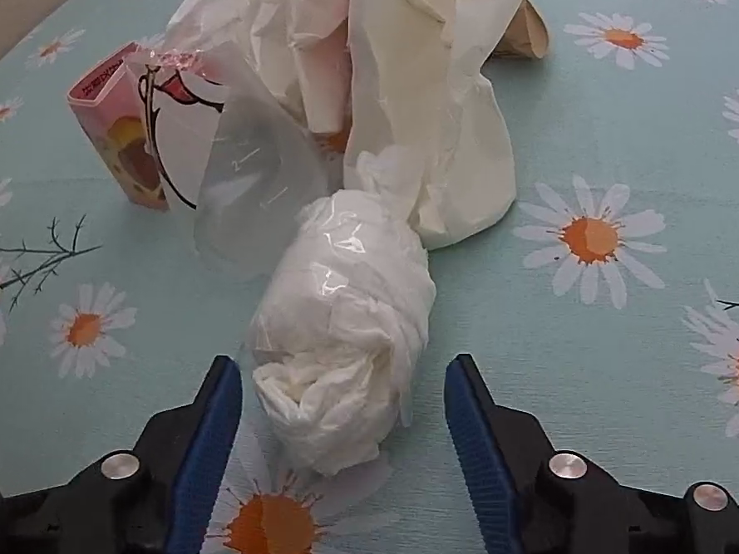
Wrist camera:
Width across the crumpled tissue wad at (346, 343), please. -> Around 3.9 cm
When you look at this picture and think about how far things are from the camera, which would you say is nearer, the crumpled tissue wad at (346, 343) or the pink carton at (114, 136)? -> The crumpled tissue wad
